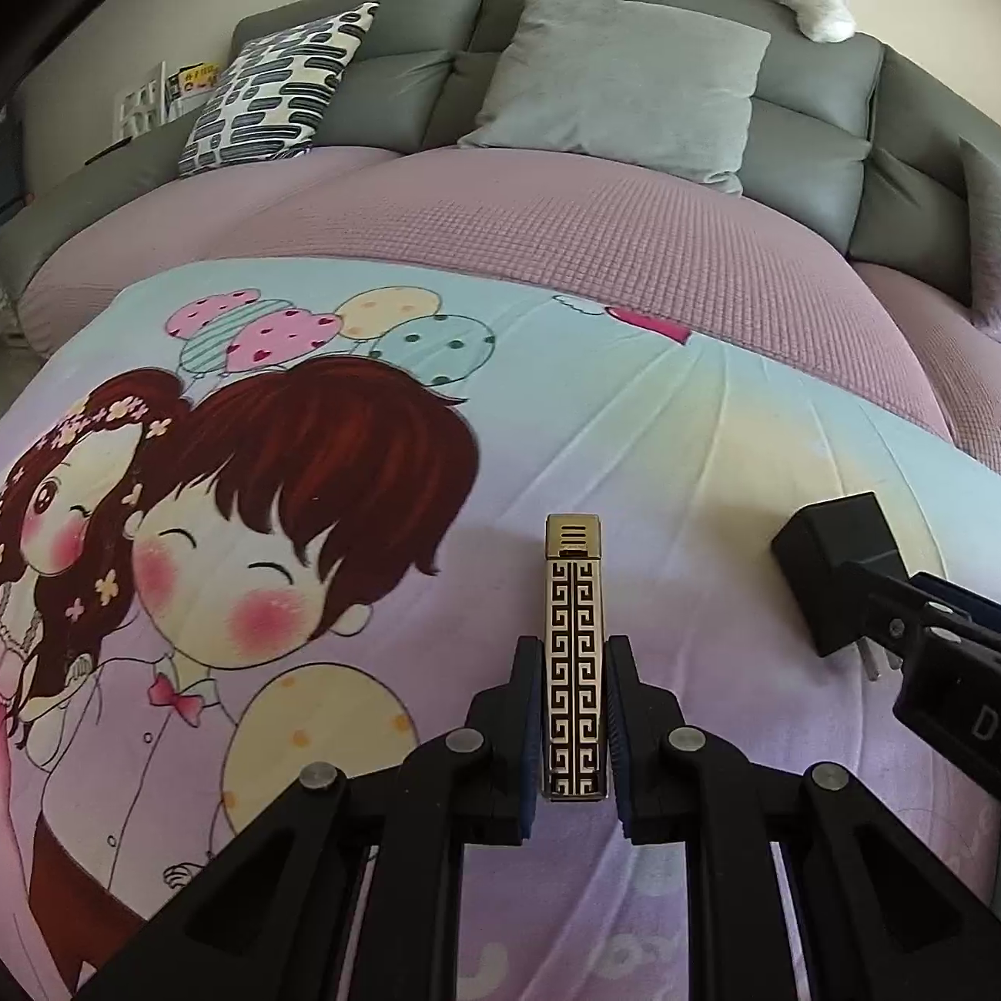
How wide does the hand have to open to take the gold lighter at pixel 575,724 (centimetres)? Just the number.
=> 1.4
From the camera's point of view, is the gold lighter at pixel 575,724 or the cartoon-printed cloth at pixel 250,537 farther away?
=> cartoon-printed cloth
